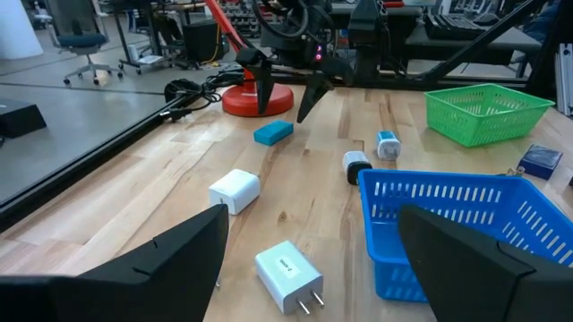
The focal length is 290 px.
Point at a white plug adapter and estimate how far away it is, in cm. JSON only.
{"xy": [288, 275], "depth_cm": 21.7}
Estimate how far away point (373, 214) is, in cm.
29.6
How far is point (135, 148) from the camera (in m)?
0.45
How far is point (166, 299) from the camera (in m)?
0.06
